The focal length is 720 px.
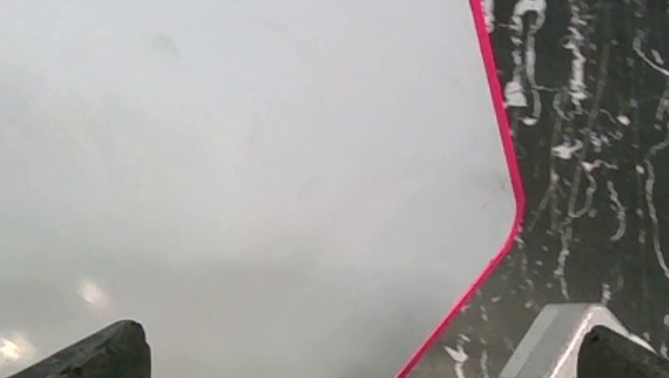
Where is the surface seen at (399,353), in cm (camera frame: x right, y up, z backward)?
(3.2, -8.0, -34.3)

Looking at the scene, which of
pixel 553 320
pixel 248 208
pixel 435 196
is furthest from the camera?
pixel 435 196

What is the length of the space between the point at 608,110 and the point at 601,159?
39mm

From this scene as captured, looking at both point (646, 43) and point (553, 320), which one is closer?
point (553, 320)

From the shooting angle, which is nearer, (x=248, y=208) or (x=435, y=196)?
(x=248, y=208)

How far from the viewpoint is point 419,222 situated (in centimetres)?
31.7

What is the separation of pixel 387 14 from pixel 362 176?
0.201 ft

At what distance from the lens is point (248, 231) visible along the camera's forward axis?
0.833 feet

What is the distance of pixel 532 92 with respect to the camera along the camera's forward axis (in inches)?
18.44

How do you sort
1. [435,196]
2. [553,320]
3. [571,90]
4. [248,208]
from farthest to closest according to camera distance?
[571,90], [435,196], [248,208], [553,320]

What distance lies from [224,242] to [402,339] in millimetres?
126

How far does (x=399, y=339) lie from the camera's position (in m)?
0.338

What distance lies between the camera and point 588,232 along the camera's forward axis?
1.442ft

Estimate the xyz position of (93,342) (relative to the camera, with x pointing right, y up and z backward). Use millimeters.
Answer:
(-41, -27, -124)

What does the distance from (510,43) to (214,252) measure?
30.5 centimetres

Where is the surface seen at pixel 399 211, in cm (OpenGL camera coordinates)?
(2.8, -1.0, -30.4)

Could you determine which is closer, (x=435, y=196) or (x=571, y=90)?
(x=435, y=196)

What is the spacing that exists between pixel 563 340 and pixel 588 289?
227 millimetres

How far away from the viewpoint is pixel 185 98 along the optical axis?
226 millimetres

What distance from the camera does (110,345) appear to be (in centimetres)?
12.6

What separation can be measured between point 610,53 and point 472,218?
0.730 ft

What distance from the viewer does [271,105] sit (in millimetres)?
242

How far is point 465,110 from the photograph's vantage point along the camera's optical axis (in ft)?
1.022
